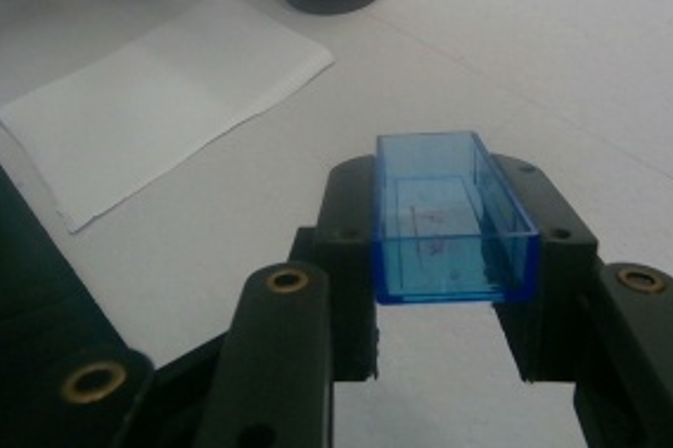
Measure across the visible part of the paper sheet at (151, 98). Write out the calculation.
Actual span ≈ 14.5 cm
Endpoints: (39, 170), (271, 22)
Span in pixels = √((271 − 39)² + (170 − 22)²) = 275 px
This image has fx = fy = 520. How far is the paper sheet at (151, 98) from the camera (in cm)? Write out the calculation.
Distance from the camera = focal length × actual span ÷ span in pixels = 520 × 14.5 ÷ 275 = 27.4 cm
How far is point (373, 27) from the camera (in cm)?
29.4
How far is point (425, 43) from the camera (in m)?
0.282
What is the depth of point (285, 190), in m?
0.232
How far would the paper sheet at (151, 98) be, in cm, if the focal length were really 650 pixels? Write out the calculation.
Distance from the camera = focal length × actual span ÷ span in pixels = 650 × 14.5 ÷ 275 = 34.3 cm
